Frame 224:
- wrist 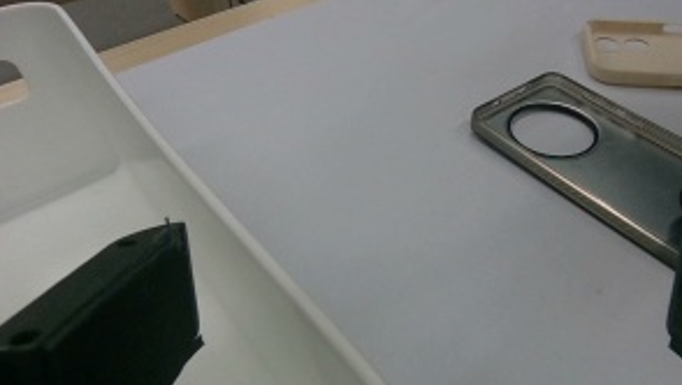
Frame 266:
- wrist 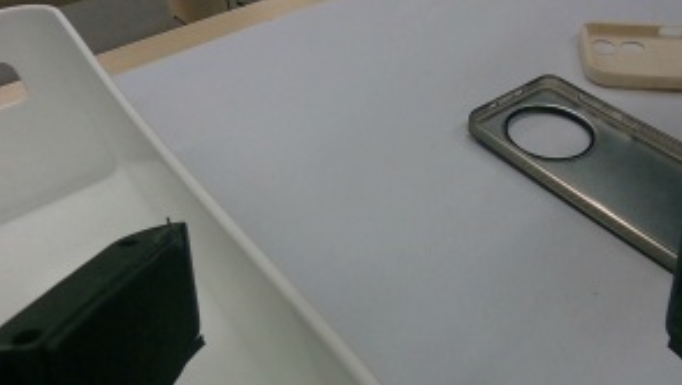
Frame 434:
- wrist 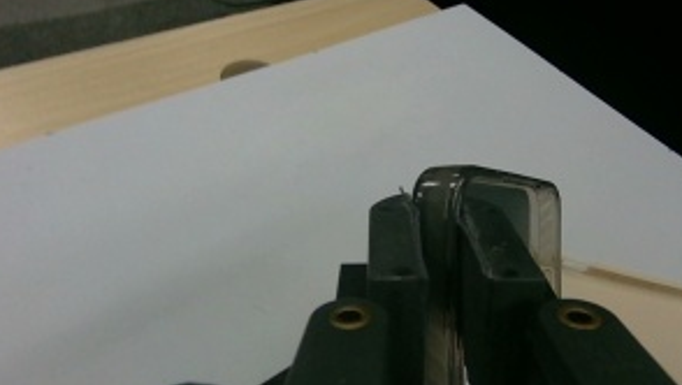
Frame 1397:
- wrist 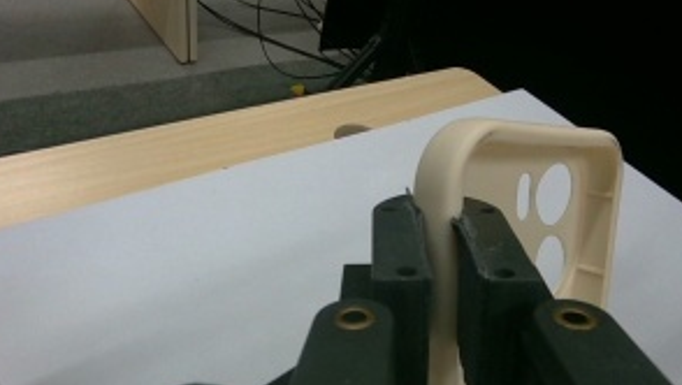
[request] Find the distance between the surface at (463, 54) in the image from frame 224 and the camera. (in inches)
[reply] 15.0 inches
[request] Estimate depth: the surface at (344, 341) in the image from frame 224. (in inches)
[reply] 4.1 inches
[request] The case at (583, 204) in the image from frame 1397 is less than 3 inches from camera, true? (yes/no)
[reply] no
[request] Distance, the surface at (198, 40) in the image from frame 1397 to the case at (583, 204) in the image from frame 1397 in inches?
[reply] 75.1 inches
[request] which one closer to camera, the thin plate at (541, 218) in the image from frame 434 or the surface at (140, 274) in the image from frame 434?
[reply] the thin plate at (541, 218) in the image from frame 434
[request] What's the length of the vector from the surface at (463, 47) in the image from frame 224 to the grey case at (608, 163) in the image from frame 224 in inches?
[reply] 6.4 inches
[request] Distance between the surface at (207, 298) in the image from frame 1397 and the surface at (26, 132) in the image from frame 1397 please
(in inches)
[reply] 51.7 inches
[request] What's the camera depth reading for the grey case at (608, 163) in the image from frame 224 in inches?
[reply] 10.7 inches
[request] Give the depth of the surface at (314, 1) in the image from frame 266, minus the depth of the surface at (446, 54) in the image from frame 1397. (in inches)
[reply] -34.8 inches
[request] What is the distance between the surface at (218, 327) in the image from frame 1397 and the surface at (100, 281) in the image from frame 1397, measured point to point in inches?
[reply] 3.1 inches
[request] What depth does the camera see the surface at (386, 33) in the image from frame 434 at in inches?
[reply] 18.0 inches
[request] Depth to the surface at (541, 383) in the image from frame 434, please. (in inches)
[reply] 2.7 inches
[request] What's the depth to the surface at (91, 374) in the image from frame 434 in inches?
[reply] 9.1 inches
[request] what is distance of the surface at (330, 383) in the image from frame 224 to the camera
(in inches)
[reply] 4.9 inches
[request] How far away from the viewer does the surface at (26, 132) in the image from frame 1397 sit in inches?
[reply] 55.0 inches
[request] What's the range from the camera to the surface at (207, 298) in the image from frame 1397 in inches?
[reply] 12.9 inches
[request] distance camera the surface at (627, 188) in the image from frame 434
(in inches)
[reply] 14.4 inches
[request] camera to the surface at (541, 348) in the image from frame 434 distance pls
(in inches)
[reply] 2.6 inches
